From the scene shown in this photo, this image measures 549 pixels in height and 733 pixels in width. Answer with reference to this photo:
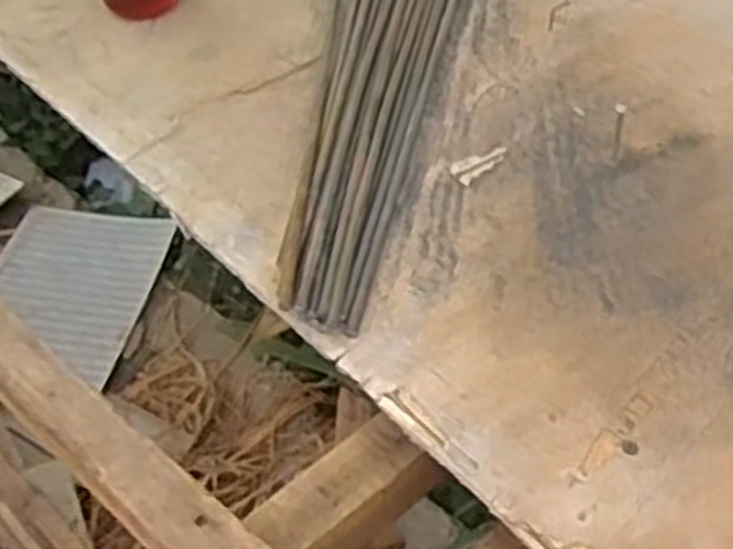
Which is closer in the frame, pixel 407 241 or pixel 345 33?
pixel 407 241

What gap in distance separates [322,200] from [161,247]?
1.41 m

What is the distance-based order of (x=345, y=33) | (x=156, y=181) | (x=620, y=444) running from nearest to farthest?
(x=620, y=444), (x=156, y=181), (x=345, y=33)

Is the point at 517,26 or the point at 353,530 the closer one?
the point at 353,530

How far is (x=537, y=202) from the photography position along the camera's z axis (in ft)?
2.01

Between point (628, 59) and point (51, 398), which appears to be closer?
point (51, 398)

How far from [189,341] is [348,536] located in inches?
50.12

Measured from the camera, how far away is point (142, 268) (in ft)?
6.27

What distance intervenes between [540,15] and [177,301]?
4.124 feet

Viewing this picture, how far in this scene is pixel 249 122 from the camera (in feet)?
2.22

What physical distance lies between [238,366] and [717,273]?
1.26 meters

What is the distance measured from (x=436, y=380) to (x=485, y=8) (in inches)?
13.41

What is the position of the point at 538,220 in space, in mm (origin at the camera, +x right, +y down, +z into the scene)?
(108, -34, 603)

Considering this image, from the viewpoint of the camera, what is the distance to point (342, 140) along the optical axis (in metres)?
0.65

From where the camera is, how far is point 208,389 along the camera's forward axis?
1.71 metres

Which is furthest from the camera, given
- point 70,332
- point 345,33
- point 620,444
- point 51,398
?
point 70,332

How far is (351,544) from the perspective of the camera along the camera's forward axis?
0.59 metres

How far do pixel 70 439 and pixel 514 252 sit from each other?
26.7cm

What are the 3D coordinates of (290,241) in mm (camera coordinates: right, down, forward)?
(-44, -20, 586)

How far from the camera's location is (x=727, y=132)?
63.6 centimetres

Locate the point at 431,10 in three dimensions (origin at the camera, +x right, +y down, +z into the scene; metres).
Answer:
(0.050, -0.203, 0.746)

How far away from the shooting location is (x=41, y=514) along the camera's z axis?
791 mm

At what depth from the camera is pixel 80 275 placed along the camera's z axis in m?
1.90
